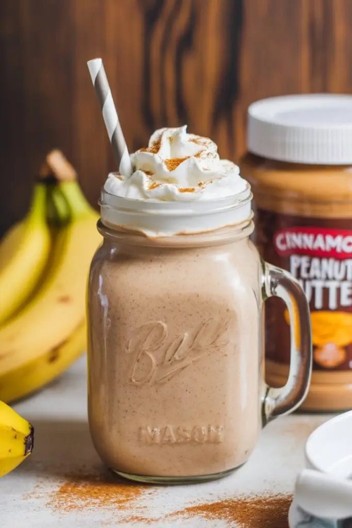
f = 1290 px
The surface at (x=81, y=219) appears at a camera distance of 761 millimeters.
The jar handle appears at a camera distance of 633 millimeters.
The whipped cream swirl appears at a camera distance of 582 millimeters.
